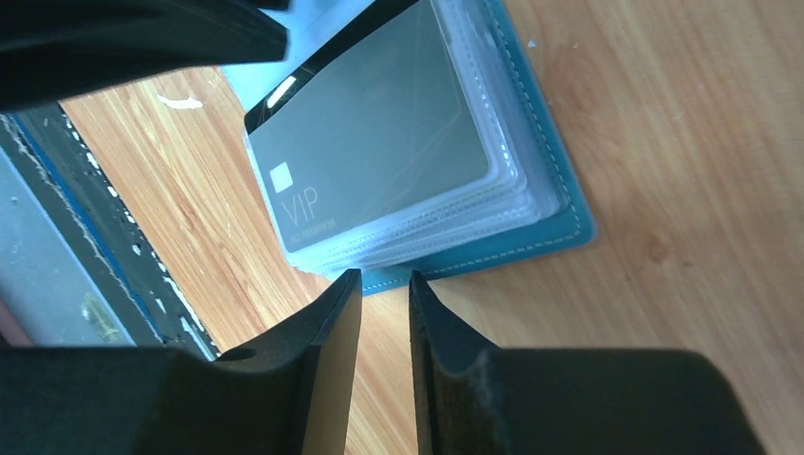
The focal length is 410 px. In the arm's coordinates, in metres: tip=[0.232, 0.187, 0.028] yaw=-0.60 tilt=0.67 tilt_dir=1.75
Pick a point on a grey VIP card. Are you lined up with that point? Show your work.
Grey VIP card: pixel (367, 146)
Going straight down, the gripper lands at: (390, 271)
Error right in the image ≈ 0.003 m
Error up in the image ≈ 0.051 m
Image right, in the arm's axes = (cos(yaw), sin(yaw)) = (cos(-0.60), sin(-0.60)) = (0.825, -0.565)
Image up, in the arm's axes = (-sin(yaw), cos(yaw)) = (0.565, 0.825)
Move = error right × image right + error up × image up = 0.003 × (0.825, -0.565) + 0.051 × (0.565, 0.825) = (0.031, 0.040) m
Target = tip + move = (0.232, 0.187) + (0.031, 0.040) = (0.263, 0.227) m
Length of the move = √(0.031² + 0.040²) = 0.051 m
Lined up (within 0.02 m)? 0.051 ≥ 0.02, so no
